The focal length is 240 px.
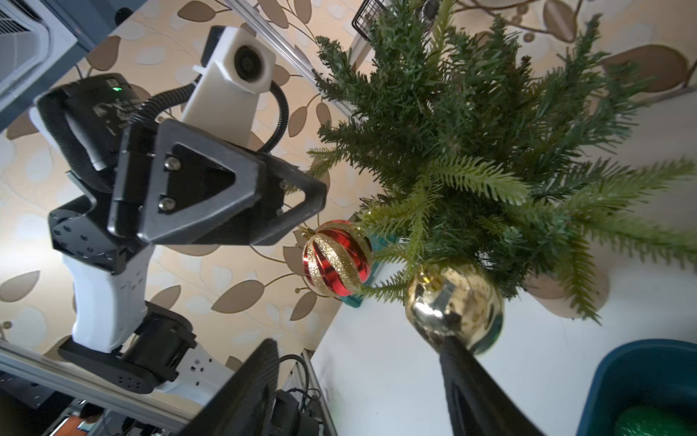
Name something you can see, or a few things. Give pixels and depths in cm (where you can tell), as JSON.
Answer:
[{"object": "shiny gold ball", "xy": [456, 301]}, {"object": "red-and-gold striped ball", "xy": [336, 257], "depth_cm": 23.0}]

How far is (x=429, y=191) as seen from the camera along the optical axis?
189 mm

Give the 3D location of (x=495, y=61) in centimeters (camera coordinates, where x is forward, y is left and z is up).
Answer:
(16.6, -9.7, 9.7)

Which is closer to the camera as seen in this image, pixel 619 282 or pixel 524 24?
pixel 619 282

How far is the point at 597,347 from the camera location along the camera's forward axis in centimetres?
27.0

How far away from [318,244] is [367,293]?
69 mm

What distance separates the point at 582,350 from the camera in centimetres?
27.8

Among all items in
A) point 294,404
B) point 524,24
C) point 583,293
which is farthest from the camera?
point 294,404

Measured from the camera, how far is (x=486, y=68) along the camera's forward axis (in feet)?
0.569

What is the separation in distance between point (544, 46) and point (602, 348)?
17.02 inches

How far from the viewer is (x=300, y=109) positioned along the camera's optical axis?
2.802 feet

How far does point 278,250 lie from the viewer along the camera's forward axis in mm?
813

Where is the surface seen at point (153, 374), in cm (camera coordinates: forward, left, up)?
(35.5, 29.3, -21.8)

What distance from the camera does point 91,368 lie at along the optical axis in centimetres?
31.4

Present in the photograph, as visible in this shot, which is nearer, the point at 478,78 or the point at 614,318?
the point at 478,78

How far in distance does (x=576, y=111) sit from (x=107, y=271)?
443mm

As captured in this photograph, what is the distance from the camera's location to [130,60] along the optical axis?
67.4cm

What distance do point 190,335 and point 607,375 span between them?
1.723ft
